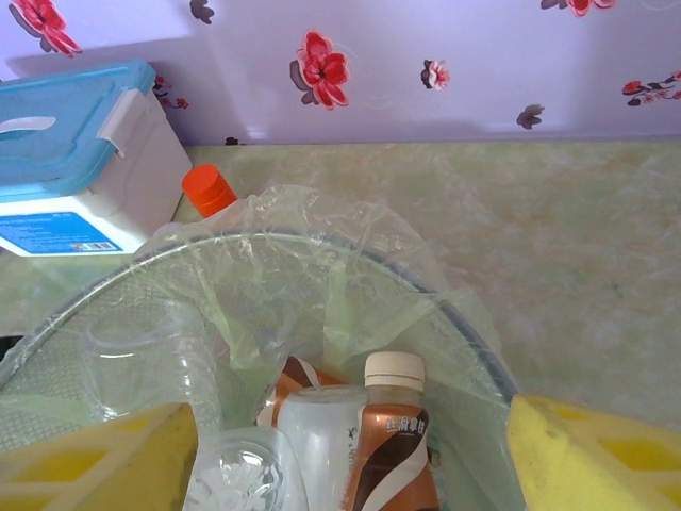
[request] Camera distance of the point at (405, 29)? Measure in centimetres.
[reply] 50.8
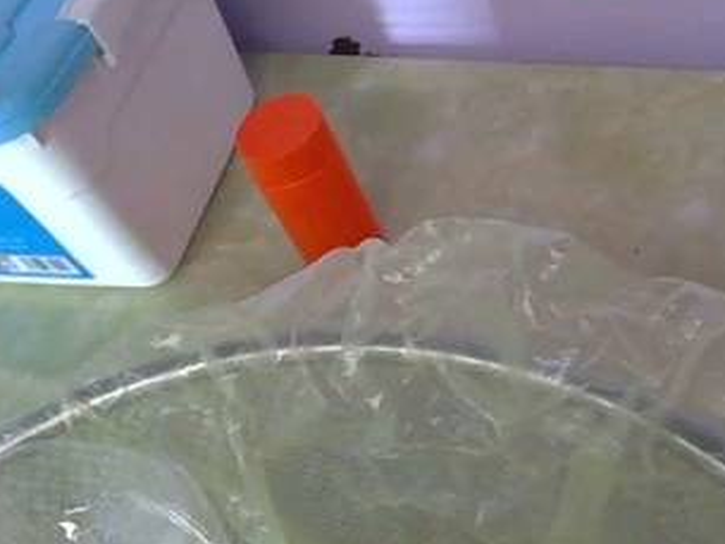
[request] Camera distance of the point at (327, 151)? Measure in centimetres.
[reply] 52.1
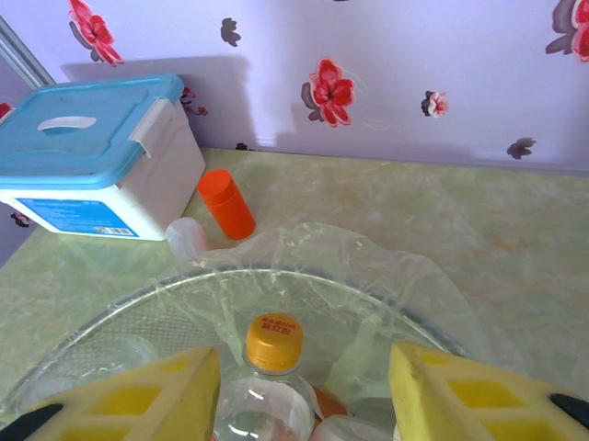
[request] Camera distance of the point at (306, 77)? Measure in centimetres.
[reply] 55.1
